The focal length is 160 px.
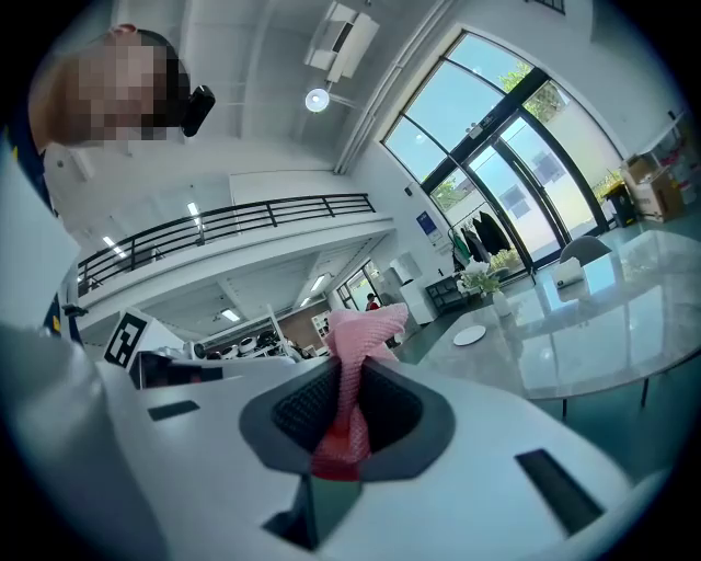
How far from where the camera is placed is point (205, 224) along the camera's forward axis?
2146 mm

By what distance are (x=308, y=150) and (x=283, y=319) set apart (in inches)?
233.01

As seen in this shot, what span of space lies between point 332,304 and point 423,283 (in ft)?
13.93

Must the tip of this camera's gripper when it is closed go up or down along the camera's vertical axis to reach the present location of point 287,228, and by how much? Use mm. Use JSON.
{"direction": "up", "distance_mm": 818}

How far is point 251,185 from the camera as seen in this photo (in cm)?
293.0

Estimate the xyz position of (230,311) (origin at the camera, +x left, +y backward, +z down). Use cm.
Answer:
(269.4, -317.9, 80.2)

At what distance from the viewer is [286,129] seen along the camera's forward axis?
3088mm

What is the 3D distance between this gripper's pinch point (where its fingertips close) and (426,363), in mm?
701

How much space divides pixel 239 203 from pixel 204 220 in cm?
74.1

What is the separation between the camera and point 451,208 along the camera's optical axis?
9.614 feet

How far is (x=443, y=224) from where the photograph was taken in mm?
2933

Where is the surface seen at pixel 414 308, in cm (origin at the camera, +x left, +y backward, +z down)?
(-144.7, -349.2, 72.3)

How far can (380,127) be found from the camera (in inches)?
122.30

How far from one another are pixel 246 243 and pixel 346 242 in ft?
6.00

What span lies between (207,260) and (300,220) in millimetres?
1776

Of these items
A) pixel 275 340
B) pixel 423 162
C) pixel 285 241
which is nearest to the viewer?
pixel 275 340

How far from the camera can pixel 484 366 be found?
1.232 feet

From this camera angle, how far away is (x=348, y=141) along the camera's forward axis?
11.266ft

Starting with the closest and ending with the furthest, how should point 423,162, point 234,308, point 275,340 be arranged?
point 275,340, point 423,162, point 234,308

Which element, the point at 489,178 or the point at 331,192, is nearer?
the point at 489,178

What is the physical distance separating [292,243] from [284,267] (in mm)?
1126

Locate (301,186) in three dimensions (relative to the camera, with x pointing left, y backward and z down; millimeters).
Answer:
(1130, -3483, -2098)

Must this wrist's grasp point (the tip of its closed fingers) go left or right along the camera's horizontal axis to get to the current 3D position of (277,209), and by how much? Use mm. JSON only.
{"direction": "left", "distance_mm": 1372}

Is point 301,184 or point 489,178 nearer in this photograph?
point 489,178

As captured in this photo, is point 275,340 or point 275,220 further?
point 275,220

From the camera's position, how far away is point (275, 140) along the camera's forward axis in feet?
10.54

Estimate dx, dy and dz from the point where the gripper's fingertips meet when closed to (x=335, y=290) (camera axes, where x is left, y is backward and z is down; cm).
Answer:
(60.2, -681.1, 57.3)
